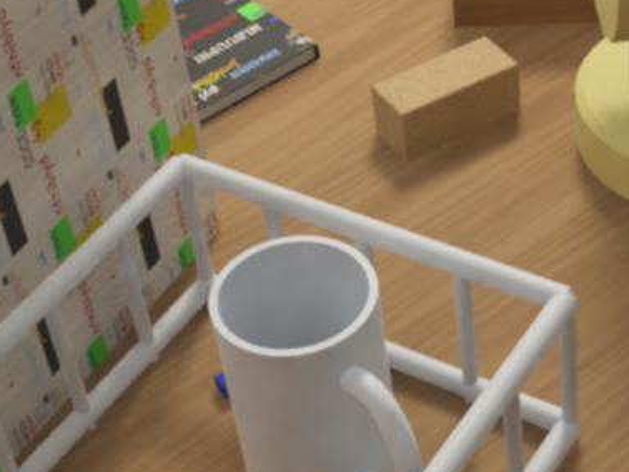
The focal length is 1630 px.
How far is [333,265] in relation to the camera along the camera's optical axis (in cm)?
64.9

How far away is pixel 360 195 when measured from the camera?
831 mm

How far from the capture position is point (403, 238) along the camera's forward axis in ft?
2.21

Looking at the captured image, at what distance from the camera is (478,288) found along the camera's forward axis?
2.530 feet

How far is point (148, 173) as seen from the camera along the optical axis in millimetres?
755

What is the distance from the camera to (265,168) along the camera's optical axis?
2.809ft

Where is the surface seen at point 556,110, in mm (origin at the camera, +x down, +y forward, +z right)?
(-67, 863, 128)

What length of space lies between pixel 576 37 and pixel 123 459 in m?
0.36

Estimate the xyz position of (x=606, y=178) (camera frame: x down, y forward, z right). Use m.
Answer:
(-0.028, 0.804, 0.144)

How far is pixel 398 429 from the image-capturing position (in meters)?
0.60

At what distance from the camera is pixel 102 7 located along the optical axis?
69.0 cm

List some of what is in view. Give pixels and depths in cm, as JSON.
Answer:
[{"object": "box", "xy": [446, 98], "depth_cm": 83.4}, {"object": "mug", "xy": [313, 391], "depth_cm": 61.4}]
